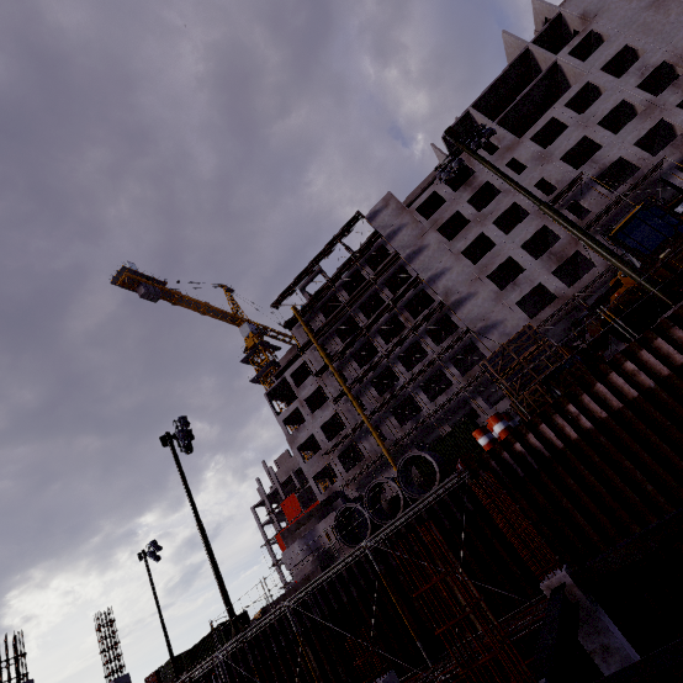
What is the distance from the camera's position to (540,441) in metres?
12.2

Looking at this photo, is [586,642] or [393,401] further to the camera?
[393,401]

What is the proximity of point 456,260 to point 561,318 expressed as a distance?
11716 millimetres

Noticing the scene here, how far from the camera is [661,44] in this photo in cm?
3566

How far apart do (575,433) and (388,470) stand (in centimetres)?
2953

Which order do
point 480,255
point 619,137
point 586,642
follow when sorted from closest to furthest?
point 586,642, point 619,137, point 480,255

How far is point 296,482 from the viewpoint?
73040 mm

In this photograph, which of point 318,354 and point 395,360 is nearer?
point 395,360

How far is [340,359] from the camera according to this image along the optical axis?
45239mm

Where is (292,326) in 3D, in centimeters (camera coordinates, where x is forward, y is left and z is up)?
(4993, 608, 177)

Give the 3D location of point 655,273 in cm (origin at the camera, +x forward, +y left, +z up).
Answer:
(1498, -1198, 256)

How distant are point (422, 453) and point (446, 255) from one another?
3113cm

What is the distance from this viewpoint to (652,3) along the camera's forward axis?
36945 millimetres

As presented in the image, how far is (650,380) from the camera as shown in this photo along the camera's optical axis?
11.1 meters

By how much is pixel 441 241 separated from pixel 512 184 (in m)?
27.5

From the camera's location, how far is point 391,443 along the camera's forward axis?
3982 centimetres

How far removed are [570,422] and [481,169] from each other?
3703 cm

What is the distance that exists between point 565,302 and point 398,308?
1612 cm

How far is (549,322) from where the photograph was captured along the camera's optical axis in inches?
1371

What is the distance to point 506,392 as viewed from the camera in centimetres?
1452

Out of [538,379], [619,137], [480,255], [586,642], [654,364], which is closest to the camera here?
[586,642]

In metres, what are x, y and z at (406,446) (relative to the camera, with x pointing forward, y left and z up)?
(38.90, -6.52, -10.68)

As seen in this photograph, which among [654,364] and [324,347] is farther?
[324,347]
